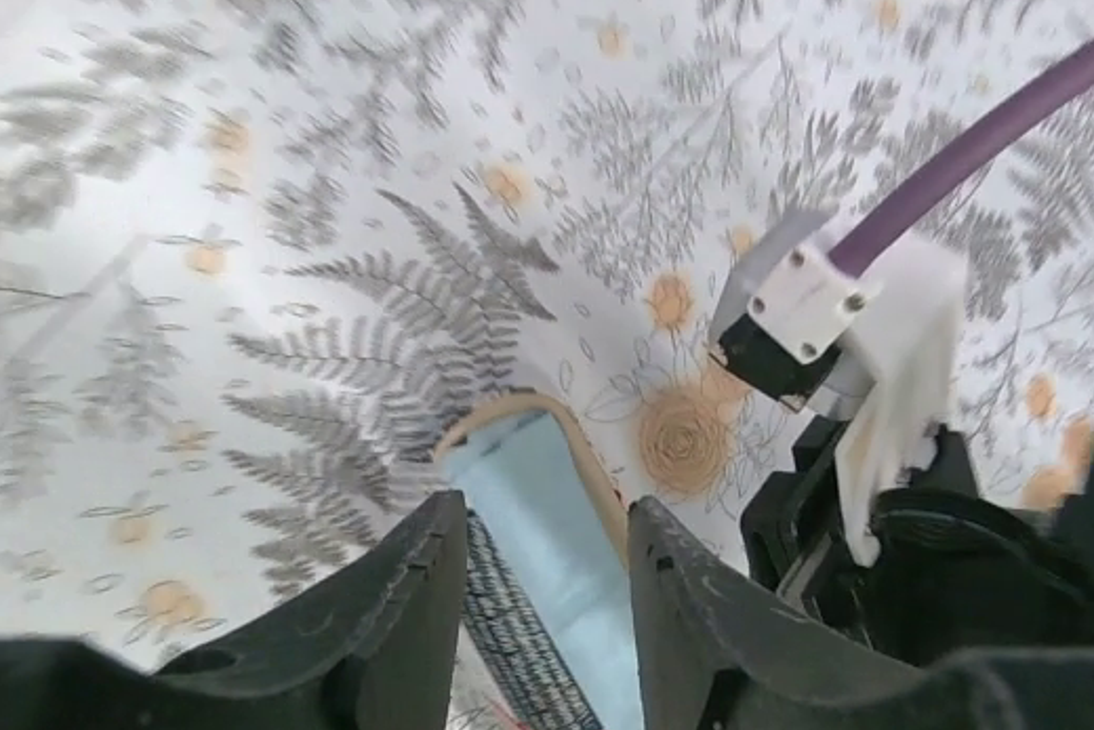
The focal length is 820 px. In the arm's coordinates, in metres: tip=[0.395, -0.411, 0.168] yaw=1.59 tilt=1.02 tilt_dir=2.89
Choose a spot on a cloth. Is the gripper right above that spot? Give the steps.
Cloth: pixel (259, 181)
Spot straight below the gripper: (377, 498)
Offset right in the image ~ -0.043 m
Offset up in the image ~ 0.105 m
Image right, in the arm's axes = (cos(yaw), sin(yaw)) = (cos(1.59), sin(1.59)) = (-0.019, 1.000)
Image up, in the arm's axes = (-sin(yaw), cos(yaw)) = (-1.000, -0.019)
Move = offset right * image right + offset up * image up = -0.043 * (-0.019, 1.000) + 0.105 * (-1.000, -0.019) = (-0.104, -0.045) m
Target = tip + move = (0.395, -0.411) + (-0.104, -0.045) = (0.291, -0.456) m
Length of the move = sqrt((-0.104)**2 + (-0.045)**2) = 0.113 m
Lined up (within 0.02 m)? 0.113 >= 0.02, so no
